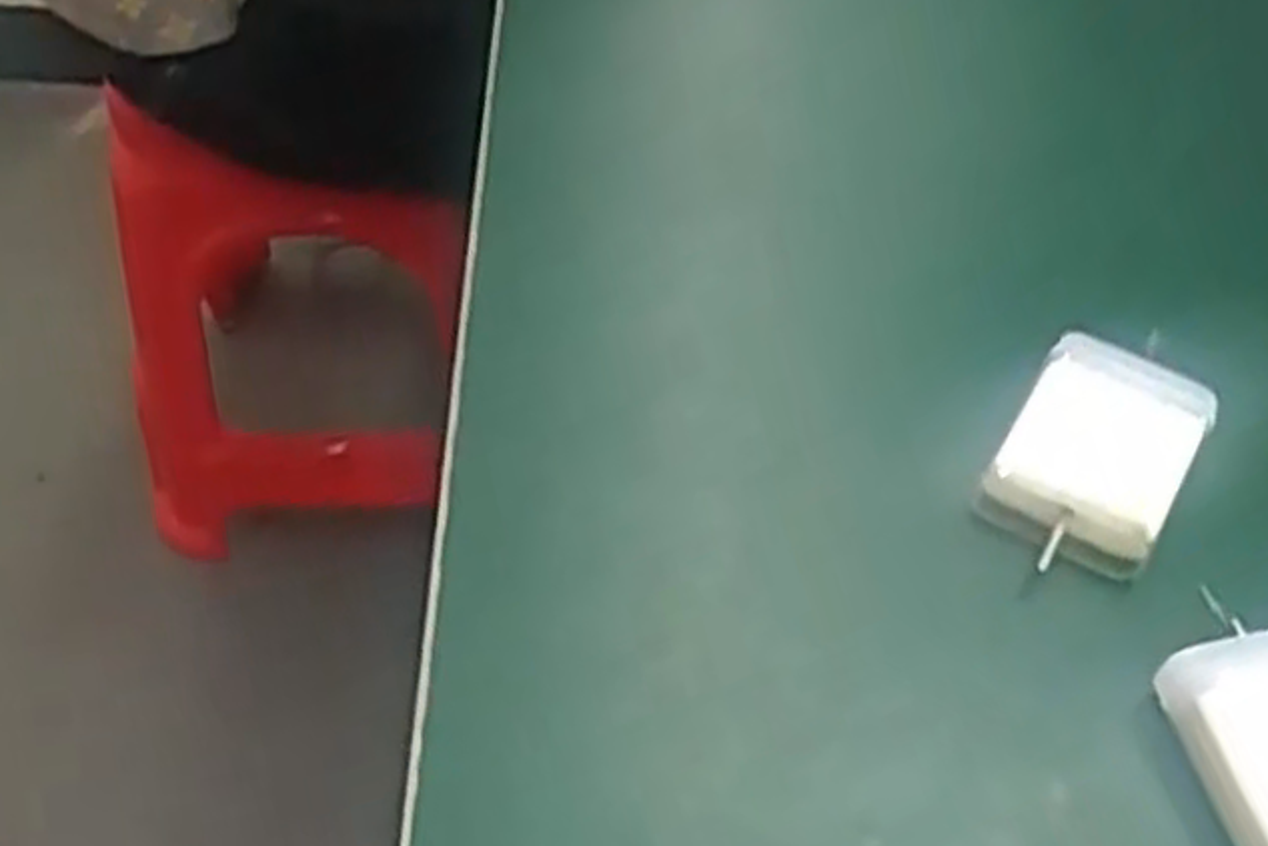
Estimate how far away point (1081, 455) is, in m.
0.32
